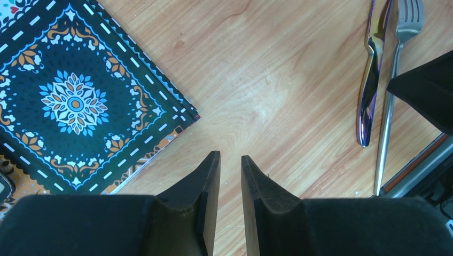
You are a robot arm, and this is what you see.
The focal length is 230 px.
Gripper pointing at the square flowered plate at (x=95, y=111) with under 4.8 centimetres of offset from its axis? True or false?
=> false
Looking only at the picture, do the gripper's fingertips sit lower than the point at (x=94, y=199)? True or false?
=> false
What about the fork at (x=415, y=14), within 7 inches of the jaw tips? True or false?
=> false
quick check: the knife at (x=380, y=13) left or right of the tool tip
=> right
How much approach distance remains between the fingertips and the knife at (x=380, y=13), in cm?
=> approximately 14.7 centimetres
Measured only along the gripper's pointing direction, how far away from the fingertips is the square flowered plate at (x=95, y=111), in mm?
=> approximately 47 millimetres
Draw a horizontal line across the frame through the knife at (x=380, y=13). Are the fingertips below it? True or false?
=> true
